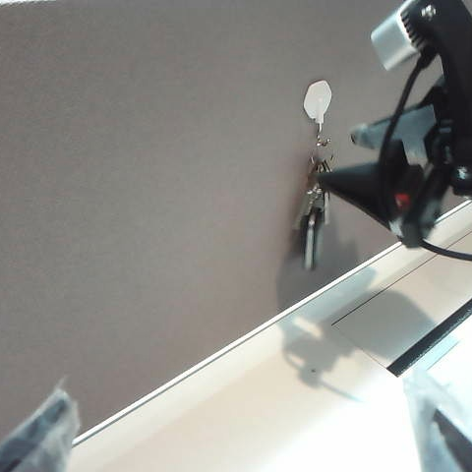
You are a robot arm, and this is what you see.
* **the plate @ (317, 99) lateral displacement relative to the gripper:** 0.034 meters right
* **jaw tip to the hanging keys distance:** 0.352 meters
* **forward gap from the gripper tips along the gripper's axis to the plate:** 0.323 meters
